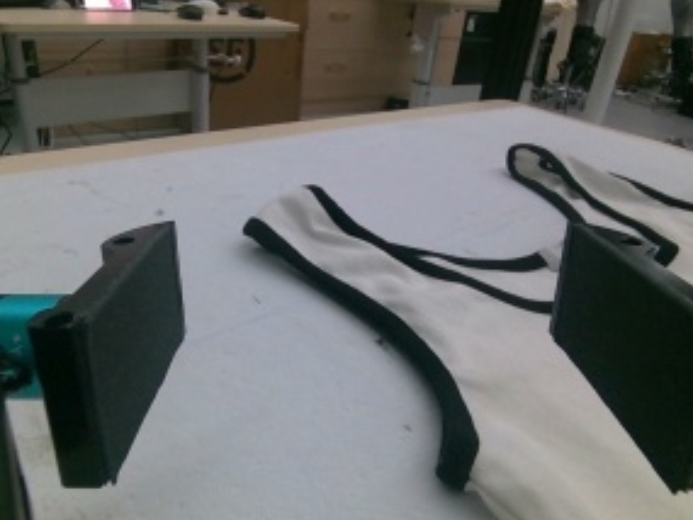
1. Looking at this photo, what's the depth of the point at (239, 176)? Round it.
approx. 0.36 meters
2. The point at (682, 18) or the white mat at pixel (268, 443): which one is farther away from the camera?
the point at (682, 18)
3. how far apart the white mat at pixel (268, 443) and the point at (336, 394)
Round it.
approx. 0.03 meters
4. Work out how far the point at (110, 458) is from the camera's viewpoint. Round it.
approx. 0.07 meters
